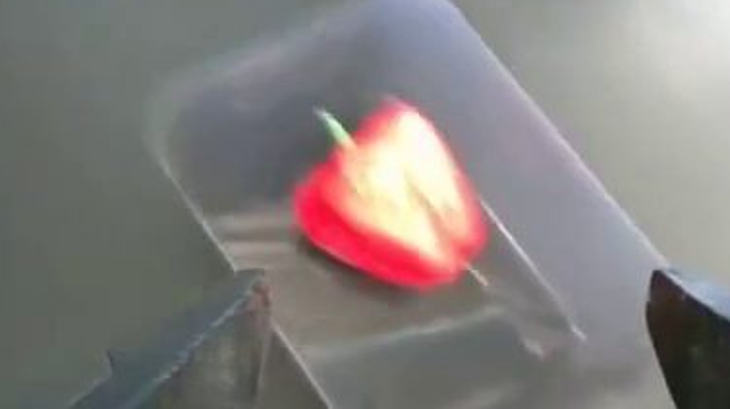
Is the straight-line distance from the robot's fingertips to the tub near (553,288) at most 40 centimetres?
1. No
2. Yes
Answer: 2
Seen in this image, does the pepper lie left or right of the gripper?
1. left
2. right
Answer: 1
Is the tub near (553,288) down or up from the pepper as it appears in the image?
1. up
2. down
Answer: 2
